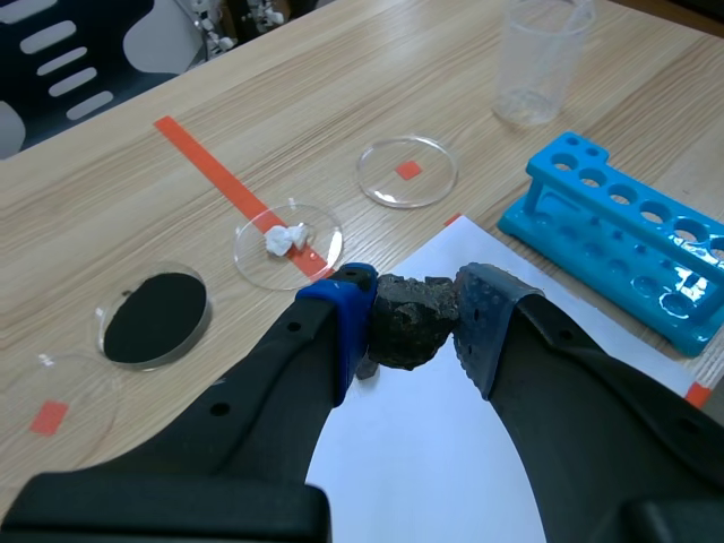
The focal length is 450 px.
Depth reading at the point at x=678, y=68? In centimetres, please. Leave out the unit. Answer: 47.5
How far away from the viewer does the point at x=123, y=226 sit? In centimetres, please. Leave out the unit. Answer: 39.3
Measure the point at x=473, y=302 to the point at x=696, y=446, straight line. In centimetres, please. Leave out the unit. Answer: 6.0
Please tell me the depth of the point at x=341, y=332 as seen from the camera. In centimetres, please. Leave out the unit. Answer: 10.8
Depth of the point at x=375, y=442 from the viewer? In centimetres, please. Leave out the unit. Answer: 27.6
Tell me the distance between the point at x=375, y=442 and the point at x=678, y=68. In centimetres, please. Leave out the unit. Answer: 50.8
please estimate depth for the point at x=696, y=446
In centimetres, please. Leave out the unit. Answer: 6.2
Would you say the point at x=473, y=302 is behind the point at x=496, y=247, depth-wise, from the camera's view? Answer: No.
